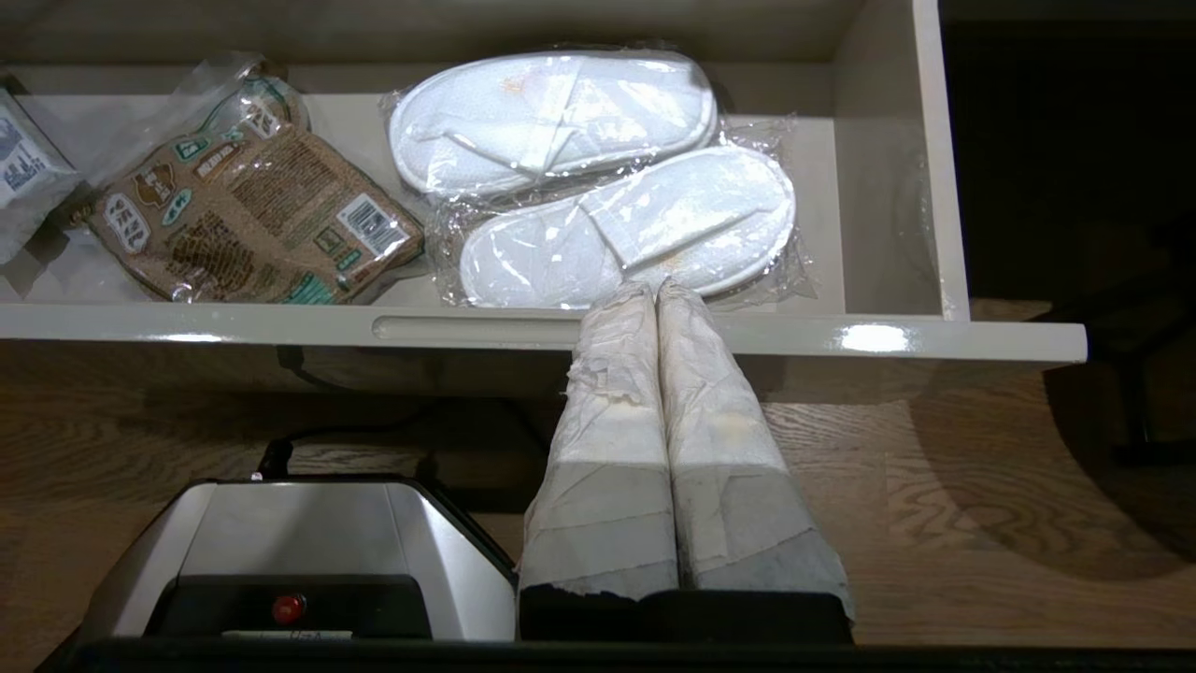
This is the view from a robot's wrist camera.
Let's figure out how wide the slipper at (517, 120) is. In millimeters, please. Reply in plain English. My estimate is 106mm.
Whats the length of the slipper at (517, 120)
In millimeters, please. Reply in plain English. Around 265mm long.
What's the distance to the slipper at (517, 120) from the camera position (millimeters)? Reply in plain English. I'd estimate 483mm.
